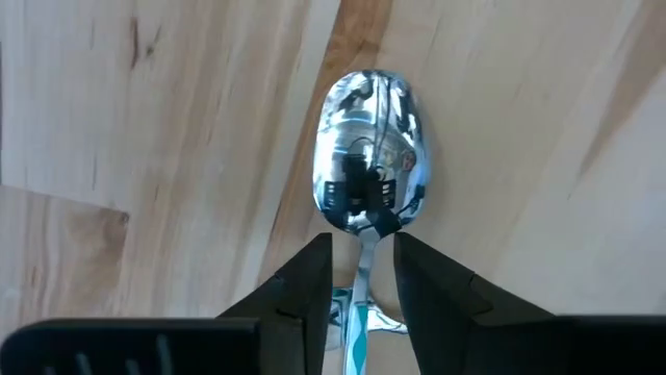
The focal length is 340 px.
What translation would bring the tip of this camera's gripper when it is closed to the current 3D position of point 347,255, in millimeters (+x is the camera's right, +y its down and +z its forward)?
(-6, 4, 10)

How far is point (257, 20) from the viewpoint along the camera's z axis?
95 mm

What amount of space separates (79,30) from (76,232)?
0.191ft

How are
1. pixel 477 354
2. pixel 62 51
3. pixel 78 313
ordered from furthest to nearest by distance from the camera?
pixel 78 313
pixel 62 51
pixel 477 354

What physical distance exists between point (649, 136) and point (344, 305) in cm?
13.1

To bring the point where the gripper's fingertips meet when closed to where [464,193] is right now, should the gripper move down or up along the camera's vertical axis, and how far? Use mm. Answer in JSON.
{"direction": "up", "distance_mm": 18}

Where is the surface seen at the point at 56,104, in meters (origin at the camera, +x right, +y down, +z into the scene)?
(-0.077, -0.024, 0.092)

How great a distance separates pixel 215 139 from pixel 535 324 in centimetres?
9.1

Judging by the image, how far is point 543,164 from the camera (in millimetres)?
122

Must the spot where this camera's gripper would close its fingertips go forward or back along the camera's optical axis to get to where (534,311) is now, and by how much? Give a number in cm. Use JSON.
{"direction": "back", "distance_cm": 4.9}

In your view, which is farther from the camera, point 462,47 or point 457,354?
point 462,47

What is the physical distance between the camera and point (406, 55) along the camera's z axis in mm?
104

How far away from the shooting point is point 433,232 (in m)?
0.123

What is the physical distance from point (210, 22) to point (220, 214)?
56mm

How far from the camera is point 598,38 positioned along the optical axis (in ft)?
0.367

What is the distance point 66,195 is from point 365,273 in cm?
9.5

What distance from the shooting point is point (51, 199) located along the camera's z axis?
3.89 inches

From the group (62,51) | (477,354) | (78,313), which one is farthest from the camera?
(78,313)

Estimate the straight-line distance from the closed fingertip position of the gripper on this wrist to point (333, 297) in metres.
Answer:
0.022

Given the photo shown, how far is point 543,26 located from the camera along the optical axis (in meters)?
0.108

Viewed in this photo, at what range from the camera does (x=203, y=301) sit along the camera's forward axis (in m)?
0.116

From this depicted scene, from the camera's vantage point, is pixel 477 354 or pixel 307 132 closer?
pixel 477 354

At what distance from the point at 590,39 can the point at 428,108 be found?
0.198ft

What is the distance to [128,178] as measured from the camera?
0.331 ft

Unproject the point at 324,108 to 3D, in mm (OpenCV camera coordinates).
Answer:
(-3, -25, 101)

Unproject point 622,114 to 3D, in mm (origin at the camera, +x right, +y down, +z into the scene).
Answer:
(105, -28, 122)
